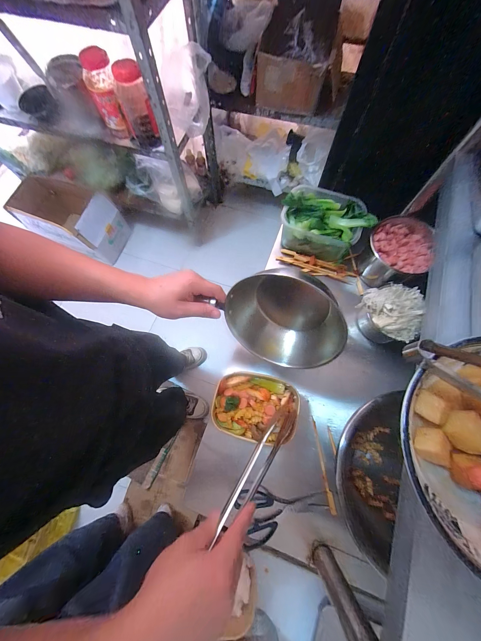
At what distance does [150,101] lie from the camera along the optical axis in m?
0.825

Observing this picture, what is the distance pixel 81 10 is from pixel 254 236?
1.284 metres

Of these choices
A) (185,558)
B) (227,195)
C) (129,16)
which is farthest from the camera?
(227,195)

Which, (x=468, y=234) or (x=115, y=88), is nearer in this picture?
(x=468, y=234)

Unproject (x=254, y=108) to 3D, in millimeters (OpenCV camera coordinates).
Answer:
(69, -1019, 1110)

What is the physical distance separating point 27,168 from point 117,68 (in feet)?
3.250

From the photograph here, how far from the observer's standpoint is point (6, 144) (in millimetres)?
1298

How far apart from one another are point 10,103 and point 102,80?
19.37 inches

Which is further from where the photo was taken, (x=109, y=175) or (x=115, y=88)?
(x=109, y=175)

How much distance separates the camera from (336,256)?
22.93 inches

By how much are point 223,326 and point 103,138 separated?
102.6cm

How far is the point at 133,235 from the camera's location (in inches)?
64.66

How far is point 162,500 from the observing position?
3.651ft

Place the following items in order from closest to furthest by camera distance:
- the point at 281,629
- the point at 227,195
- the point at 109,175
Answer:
the point at 281,629 → the point at 109,175 → the point at 227,195

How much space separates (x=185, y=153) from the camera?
136.8 cm

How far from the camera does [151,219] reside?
148.3 centimetres

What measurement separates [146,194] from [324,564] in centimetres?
158.7

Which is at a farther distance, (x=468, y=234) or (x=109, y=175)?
(x=109, y=175)

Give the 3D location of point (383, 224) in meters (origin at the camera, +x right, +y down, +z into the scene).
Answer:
(0.343, -0.231, 0.554)

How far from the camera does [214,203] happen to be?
1.709 meters

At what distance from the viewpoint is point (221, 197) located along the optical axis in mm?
1670

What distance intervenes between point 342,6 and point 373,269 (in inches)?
45.76

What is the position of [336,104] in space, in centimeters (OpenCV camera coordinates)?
(43.8, -98.2, 104.9)
